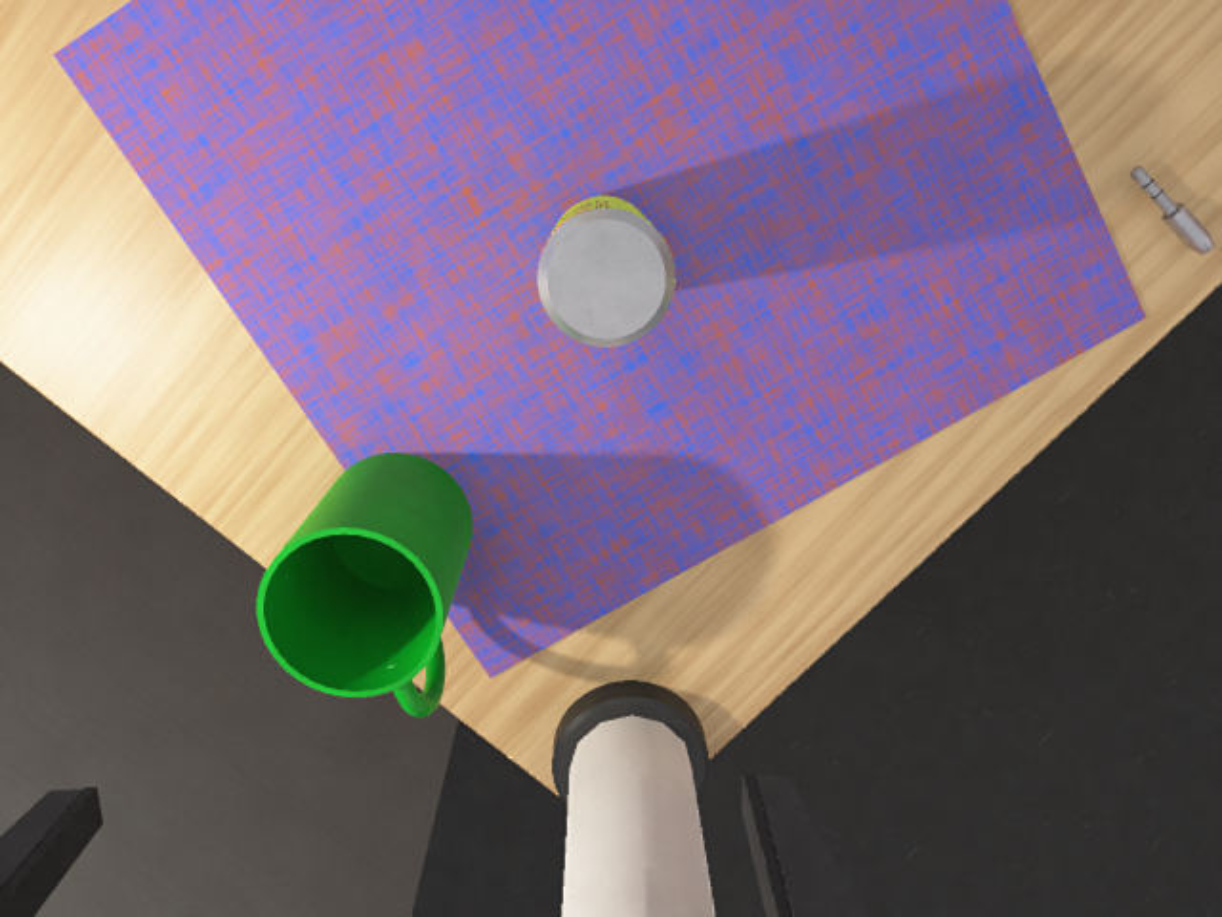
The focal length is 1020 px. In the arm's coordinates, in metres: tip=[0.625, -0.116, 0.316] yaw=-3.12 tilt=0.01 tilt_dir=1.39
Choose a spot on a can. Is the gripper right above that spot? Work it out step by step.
Can: at (606, 274)
Spot straight below the gripper: (549, 321)
Gap right in the image: about 0.028 m
Gap up in the image: about 0.037 m
Image right, in the arm's axes = (cos(yaw), sin(yaw)) = (cos(-3.12), sin(-3.12)) = (-1.000, -0.022)
Image up, in the arm's axes = (-sin(yaw), cos(yaw)) = (0.022, -1.000)
Move = gap right * image right + gap up * image up = 0.028 * (-1.000, -0.022) + 0.037 * (0.022, -1.000) = (-0.027, -0.038) m
New position = tip + move = (0.625, -0.116) + (-0.027, -0.038) = (0.598, -0.154) m
Distance to move = sqrt((-0.027)^2 + (-0.038)^2) = 0.047 m
Lined up (within 0.02 m)? 0.047 >= 0.02, so no
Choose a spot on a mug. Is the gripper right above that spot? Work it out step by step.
Mug: at (365, 587)
Spot straight below the gripper: (549, 321)
Gap right in the image: about -0.104 m
Gap up in the image: about -0.142 m
Image right, in the arm's axes = (cos(yaw), sin(yaw)) = (cos(-3.12), sin(-3.12)) = (-1.000, -0.022)
Image up, in the arm's axes = (-sin(yaw), cos(yaw)) = (0.022, -1.000)
Move = gap right * image right + gap up * image up = -0.104 * (-1.000, -0.022) + (-0.142) * (0.022, -1.000) = (0.101, 0.144) m
New position = tip + move = (0.625, -0.116) + (0.101, 0.144) = (0.726, 0.028) m
Distance to move = sqrt(0.101^2 + 0.144^2) = 0.176 m
Lined up (within 0.02 m)? 0.176 >= 0.02, so no
